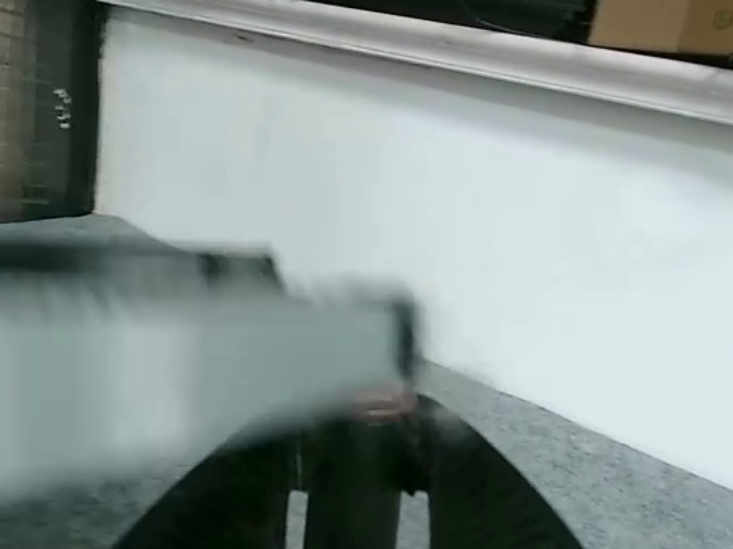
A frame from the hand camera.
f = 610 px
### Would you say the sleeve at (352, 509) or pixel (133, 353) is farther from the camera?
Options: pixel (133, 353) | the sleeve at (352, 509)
the sleeve at (352, 509)

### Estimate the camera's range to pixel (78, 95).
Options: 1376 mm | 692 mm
692 mm

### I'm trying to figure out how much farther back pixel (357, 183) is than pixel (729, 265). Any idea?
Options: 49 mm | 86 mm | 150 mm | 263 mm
150 mm

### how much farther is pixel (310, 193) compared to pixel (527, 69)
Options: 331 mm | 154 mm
154 mm

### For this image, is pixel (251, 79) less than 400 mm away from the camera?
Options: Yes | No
No

